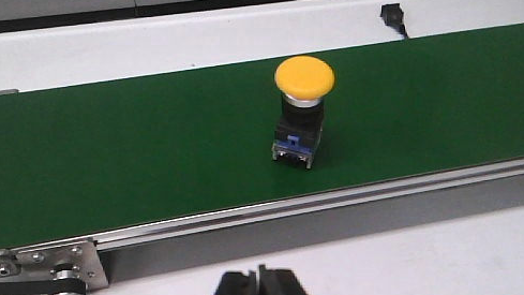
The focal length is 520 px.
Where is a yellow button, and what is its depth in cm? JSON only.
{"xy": [304, 78], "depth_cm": 33.3}
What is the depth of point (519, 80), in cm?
44.4
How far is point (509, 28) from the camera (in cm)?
48.7
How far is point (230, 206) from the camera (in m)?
0.37
